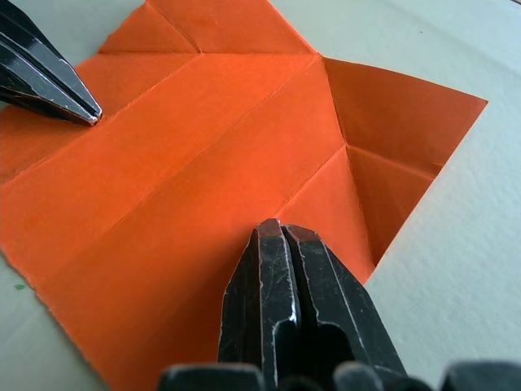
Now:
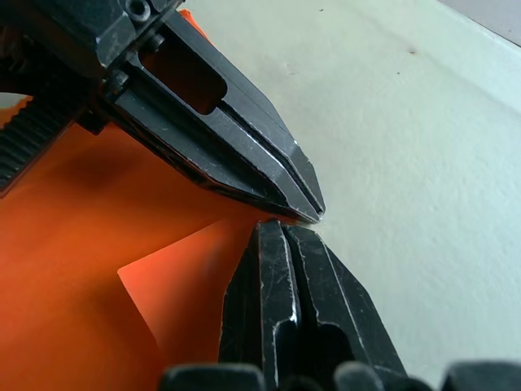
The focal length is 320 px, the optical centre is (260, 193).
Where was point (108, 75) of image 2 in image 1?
moved
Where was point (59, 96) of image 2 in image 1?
out of view
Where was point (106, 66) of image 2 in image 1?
out of view
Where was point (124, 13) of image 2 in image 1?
out of view
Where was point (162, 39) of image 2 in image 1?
out of view
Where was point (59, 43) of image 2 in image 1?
out of view
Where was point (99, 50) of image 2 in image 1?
out of view
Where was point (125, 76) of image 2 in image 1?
out of view
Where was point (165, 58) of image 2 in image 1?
out of view
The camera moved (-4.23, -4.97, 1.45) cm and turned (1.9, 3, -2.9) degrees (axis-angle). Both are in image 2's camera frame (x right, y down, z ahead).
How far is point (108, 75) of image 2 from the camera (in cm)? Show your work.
In image 1: it moved, so can't triangulate
Estimated depth ≈ 7.5 cm
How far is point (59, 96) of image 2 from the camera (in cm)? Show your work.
In image 1: out of view, so can't triangulate
Estimated depth ≈ 8.8 cm
